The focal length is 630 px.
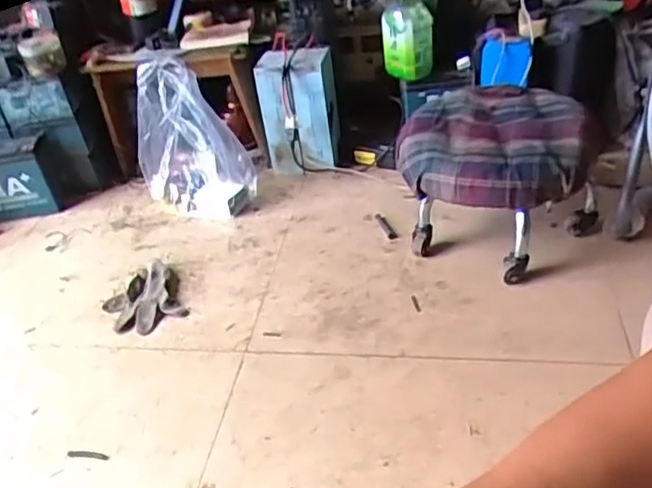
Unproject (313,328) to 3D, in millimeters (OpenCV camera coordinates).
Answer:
(-22, 144, 1073)

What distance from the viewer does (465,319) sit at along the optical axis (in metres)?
1.059

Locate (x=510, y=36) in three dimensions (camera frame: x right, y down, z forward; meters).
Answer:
(0.399, -0.451, 1.367)

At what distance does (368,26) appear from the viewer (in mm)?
1547

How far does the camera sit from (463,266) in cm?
116.5

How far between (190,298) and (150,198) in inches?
16.00

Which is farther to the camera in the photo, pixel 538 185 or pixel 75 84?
pixel 75 84

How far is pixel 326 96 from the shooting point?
1416mm

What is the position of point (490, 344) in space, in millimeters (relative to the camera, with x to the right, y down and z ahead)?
(261, 160, 1001)

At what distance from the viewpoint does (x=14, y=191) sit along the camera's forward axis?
1.445m

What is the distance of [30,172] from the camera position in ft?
4.661

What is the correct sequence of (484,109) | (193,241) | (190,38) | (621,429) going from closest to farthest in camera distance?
(621,429) → (484,109) → (193,241) → (190,38)

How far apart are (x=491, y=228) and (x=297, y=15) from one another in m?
0.649

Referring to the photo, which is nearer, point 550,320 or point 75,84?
point 550,320

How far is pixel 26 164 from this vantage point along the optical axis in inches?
55.72

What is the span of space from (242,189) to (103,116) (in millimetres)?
406

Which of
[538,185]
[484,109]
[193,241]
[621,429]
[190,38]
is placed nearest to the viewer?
[621,429]

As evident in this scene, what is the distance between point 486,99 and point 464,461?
695 millimetres

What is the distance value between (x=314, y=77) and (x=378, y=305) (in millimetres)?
533

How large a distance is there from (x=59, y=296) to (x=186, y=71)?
515 millimetres

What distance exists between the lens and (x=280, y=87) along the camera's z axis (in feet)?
4.511

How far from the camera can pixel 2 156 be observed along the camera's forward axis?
4.619 ft

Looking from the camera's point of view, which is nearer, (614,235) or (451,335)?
(451,335)
